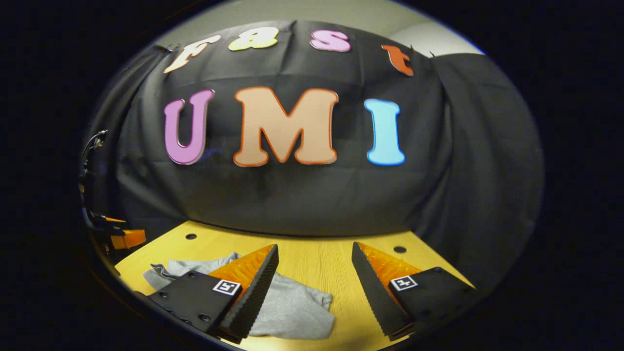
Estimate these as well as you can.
**Checking: how far is pixel (x=300, y=119) from my camera right now? Use centimetres. Number only.**
47.3

**By how much does the camera's distance to pixel (x=223, y=192) exceed its distance to pixel (x=323, y=282)? Use centimetres. Number only.**
12.2

**How far into the scene is pixel (x=209, y=269), counting from the camera? Use centimetres. Number only.**
30.9

**how far apart pixel (x=361, y=136) and pixel (x=323, y=282)
Use centimetres. Number only.**
55.1

